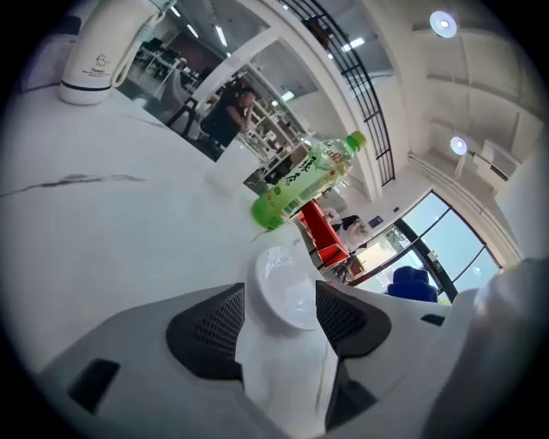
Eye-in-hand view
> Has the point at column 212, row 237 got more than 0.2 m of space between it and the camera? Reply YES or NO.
NO
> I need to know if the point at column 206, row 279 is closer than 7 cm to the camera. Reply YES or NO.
NO
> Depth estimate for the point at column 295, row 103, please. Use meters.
3.340
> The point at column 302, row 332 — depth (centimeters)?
13.6
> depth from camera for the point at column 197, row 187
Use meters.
0.156
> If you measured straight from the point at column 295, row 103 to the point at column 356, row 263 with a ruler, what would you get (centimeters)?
539.0
